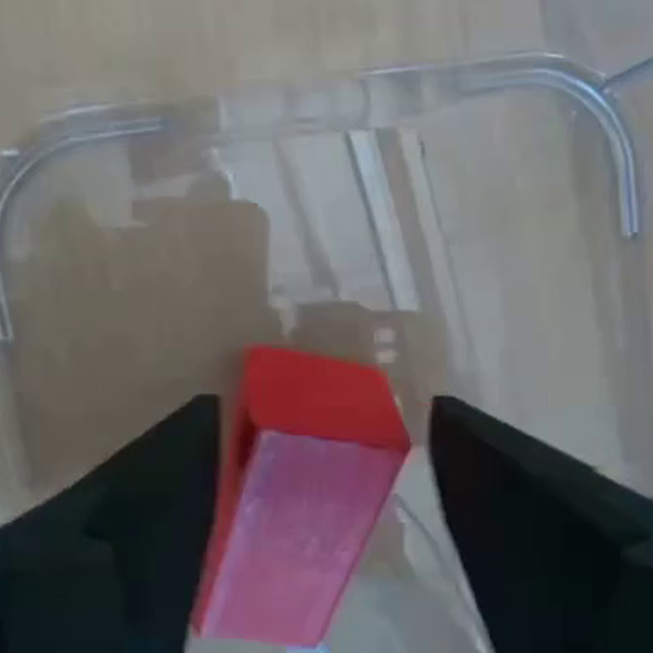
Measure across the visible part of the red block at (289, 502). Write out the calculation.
Real size ≈ 2.8 cm
Edges: (221, 488), (375, 520)
Size in pixels = √((375 − 221)² + (520 − 488)²) = 157 px
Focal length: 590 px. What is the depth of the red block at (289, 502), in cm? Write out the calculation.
Depth = focal length × real size / size in pixels = 590 × 2.8 / 157 = 10.5 cm
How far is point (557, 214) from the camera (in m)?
0.132
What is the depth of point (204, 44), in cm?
11.7
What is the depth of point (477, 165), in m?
0.127
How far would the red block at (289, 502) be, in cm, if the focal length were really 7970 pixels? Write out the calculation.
Depth = focal length × real size / size in pixels = 7970 × 2.8 / 157 = 142.1 cm
